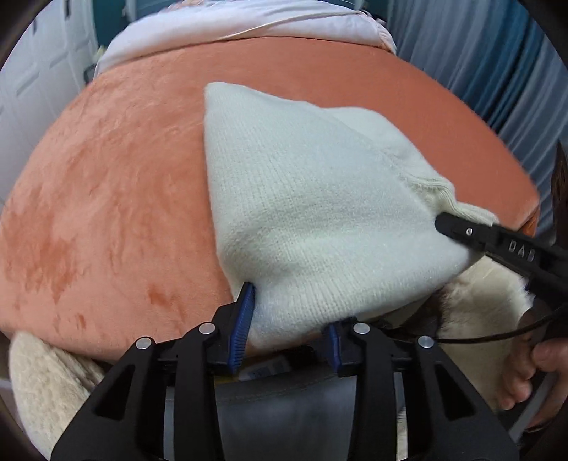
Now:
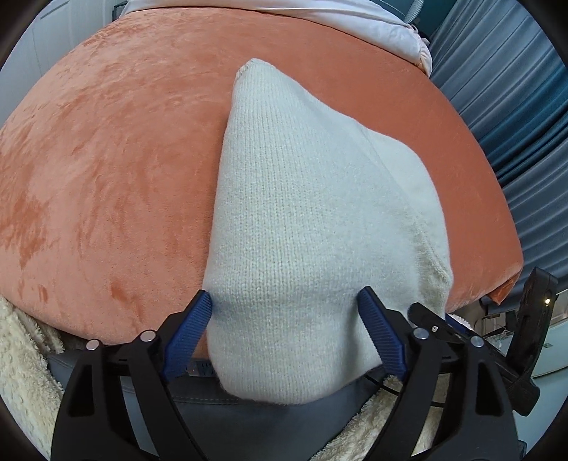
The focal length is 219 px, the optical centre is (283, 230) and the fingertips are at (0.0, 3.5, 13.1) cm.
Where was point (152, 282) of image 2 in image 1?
[188, 279]
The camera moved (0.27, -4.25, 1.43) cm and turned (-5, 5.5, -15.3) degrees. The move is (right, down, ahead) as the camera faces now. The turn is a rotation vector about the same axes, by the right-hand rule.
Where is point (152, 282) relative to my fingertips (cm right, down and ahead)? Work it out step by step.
Match in image 1: (188, 279)
Lens distortion: too large to triangulate
Depth ≈ 16.0 cm
Right of the camera ≈ -11.2 cm
Down from the camera ≈ 4.4 cm
Offset = (right, down, depth) - fingertips = (-11.2, 4.4, 16.0) - (0.0, 3.5, 13.1) = (-11.2, 0.9, 2.9) cm
If I closed now, would that point be between the fingertips? no
